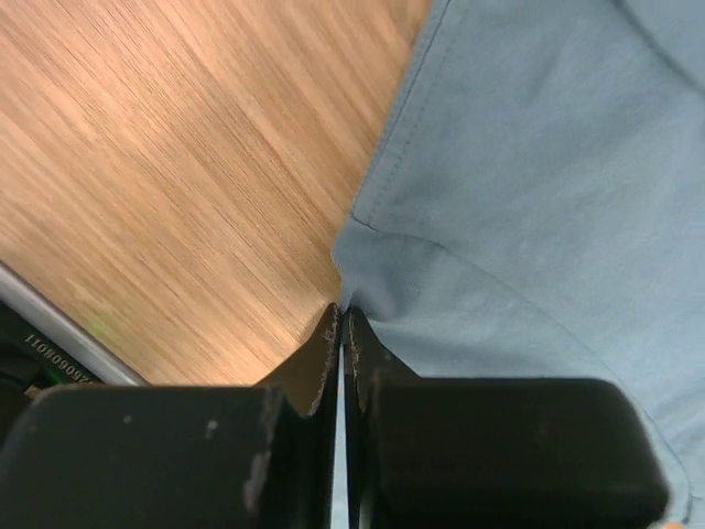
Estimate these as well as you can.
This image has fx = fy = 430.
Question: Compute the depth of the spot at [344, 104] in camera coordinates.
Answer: The spot at [344, 104] sits about 13.1 cm away.

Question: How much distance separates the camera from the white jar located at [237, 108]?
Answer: I don't see a white jar.

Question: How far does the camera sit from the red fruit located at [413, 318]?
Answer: I don't see the red fruit anywhere in the frame.

